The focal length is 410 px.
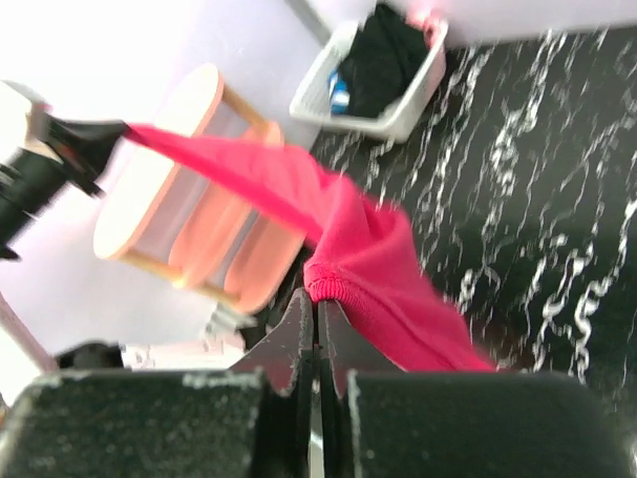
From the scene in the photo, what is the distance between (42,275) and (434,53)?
86.0cm

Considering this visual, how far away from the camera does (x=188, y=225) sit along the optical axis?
0.90 m

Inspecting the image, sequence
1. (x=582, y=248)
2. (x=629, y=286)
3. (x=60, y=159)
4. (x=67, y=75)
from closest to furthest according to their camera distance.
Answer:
(x=60, y=159) < (x=629, y=286) < (x=582, y=248) < (x=67, y=75)

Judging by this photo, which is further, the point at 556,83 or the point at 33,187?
the point at 556,83

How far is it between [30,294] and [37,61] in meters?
0.41

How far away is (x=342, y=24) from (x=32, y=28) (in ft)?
2.16

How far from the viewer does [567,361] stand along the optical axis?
1.780 feet

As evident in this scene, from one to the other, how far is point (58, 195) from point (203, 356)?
1.081ft

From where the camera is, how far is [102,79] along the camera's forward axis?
0.76 metres

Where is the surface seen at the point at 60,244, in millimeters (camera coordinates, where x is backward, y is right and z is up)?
(-773, -488, -10)

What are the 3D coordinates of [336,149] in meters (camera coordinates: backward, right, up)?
(-1.018, 0.044, 0.220)

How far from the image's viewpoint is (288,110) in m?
1.06

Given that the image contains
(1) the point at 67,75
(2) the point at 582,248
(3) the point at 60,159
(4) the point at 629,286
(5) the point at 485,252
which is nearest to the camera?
(3) the point at 60,159

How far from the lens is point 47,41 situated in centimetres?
69.7

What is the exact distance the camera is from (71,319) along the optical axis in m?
0.82

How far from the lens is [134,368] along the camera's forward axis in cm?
59.6

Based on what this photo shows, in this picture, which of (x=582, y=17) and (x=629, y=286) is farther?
(x=582, y=17)

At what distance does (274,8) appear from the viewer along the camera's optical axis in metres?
0.97

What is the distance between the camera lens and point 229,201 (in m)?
0.85

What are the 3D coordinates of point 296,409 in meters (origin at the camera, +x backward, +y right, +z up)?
(-0.045, -0.002, -0.019)

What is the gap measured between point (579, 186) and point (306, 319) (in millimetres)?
667

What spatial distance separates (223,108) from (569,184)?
0.72m

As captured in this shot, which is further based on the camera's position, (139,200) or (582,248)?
(139,200)
